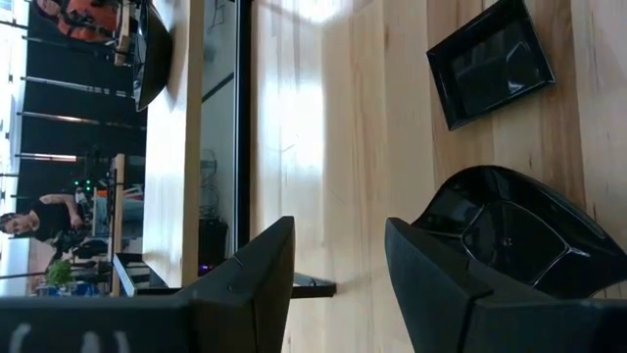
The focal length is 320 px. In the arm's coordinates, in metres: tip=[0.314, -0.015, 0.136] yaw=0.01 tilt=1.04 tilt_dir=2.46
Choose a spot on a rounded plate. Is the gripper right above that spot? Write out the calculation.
Rounded plate: pixel (509, 233)
Where the gripper would land: (512, 242)
Error right in the image ≈ 0.000 m
Error up in the image ≈ 0.005 m
Image right, in the arm's axes = (cos(yaw), sin(yaw)) = (cos(0.01), sin(0.01)) = (1.000, 0.010)
Image up, in the arm's axes = (-sin(yaw), cos(yaw)) = (-0.010, 1.000)
Move = error right · image right + error up · image up = 0.000 · (1.000, 0.010) + 0.005 · (-0.010, 1.000) = (0.000, 0.005) m
Target = tip + move = (0.314, -0.015) + (0.000, 0.005) = (0.314, -0.010) m
Distance to move = √(0.000² + 0.005²) = 0.005 m
Lined up (within 0.02 m)? 0.005 < 0.02, so yes
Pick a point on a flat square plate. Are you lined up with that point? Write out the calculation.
Flat square plate: pixel (484, 60)
Where the gripper would land: (512, 242)
Error right in the image ≈ 0.005 m, after correcting for the viewing angle (in raw pixels, the point is left of the landing spot)
Error up in the image ≈ 0.114 m
Image right, in the arm's axes = (cos(yaw), sin(yaw)) = (cos(0.01), sin(0.01)) = (1.000, 0.010)
Image up, in the arm's axes = (-sin(yaw), cos(yaw)) = (-0.010, 1.000)
Move = error right · image right + error up · image up = 0.005 · (1.000, 0.010) + 0.114 · (-0.010, 1.000) = (0.004, 0.114) m
Target = tip + move = (0.314, -0.015) + (0.004, 0.114) = (0.318, 0.099) m
Distance to move = √(0.004² + 0.114²) = 0.114 m
Lined up (within 0.02 m)? 0.114 ≥ 0.02, so no
